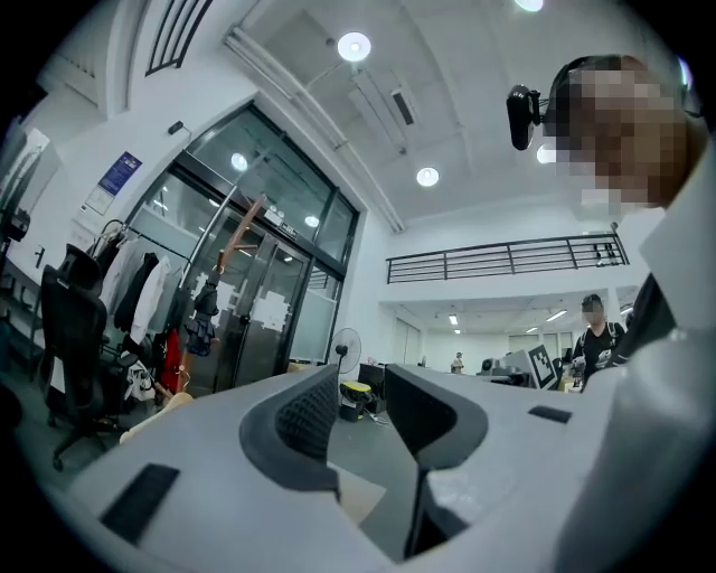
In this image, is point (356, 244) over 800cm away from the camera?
no
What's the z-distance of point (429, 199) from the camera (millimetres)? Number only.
4201
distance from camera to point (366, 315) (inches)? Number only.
149.2
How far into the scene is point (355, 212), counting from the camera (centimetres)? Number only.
415.2
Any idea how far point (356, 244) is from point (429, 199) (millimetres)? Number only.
2483
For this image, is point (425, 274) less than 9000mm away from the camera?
yes
